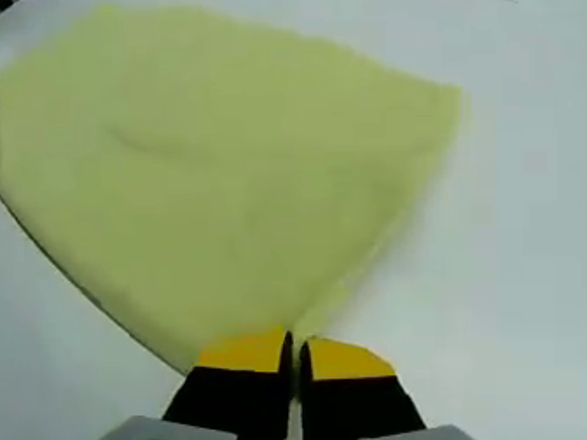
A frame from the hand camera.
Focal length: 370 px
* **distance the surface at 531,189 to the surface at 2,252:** 29.5 centimeters
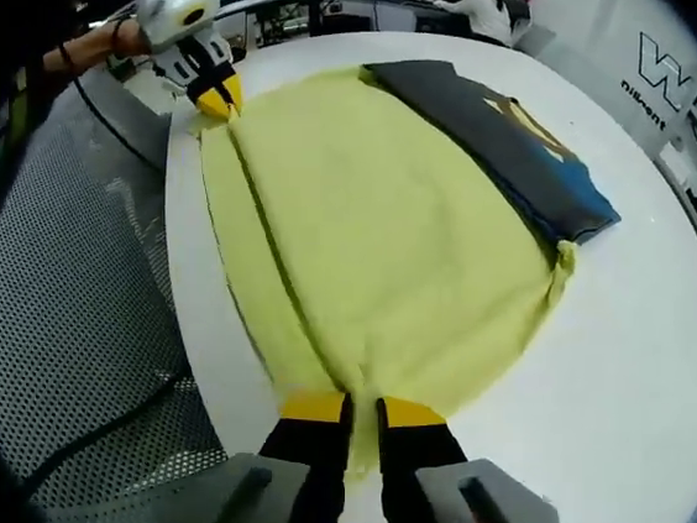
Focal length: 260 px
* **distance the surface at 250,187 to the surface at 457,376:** 18.6 centimeters
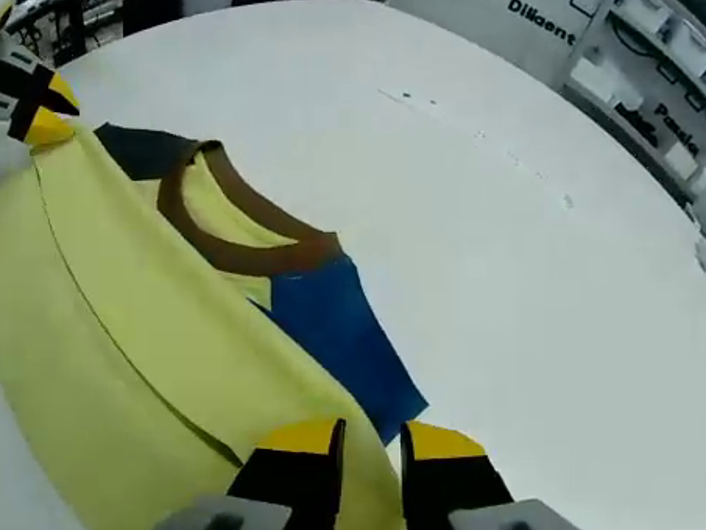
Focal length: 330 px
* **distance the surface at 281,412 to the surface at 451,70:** 55.7 centimeters
